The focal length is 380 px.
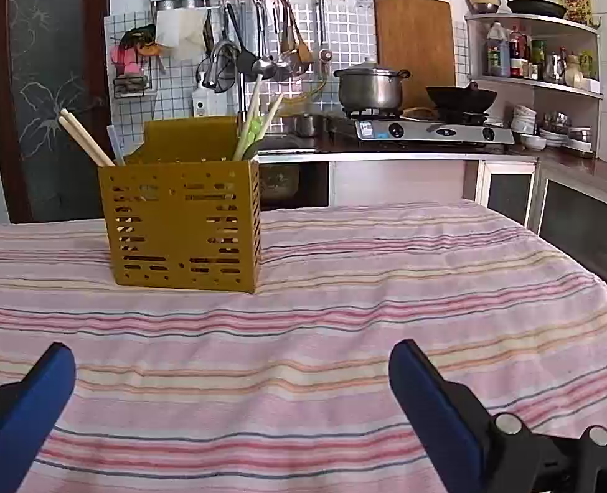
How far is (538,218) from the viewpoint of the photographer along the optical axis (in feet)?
4.505

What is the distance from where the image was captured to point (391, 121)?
1.248 metres

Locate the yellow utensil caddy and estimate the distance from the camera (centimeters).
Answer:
(184, 230), 35.1 centimeters

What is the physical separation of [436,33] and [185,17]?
1.192m

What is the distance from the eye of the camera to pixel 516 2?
1.374 metres

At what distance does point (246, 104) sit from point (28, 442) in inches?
62.00

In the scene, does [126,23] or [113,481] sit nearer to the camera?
[113,481]

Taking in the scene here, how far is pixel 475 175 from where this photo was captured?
130.7cm

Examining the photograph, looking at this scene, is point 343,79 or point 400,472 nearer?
point 400,472

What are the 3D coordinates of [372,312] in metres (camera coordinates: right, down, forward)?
(0.062, 0.057, 0.331)

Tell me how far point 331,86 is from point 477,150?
2.290ft

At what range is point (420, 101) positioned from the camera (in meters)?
1.706

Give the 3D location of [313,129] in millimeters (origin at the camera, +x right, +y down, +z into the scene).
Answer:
(51, -484, 1547)

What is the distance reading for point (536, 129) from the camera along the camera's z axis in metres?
1.777

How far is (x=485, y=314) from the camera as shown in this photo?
319mm

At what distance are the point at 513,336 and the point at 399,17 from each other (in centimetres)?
172.9

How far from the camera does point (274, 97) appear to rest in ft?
5.073

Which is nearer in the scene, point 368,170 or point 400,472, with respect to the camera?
point 400,472
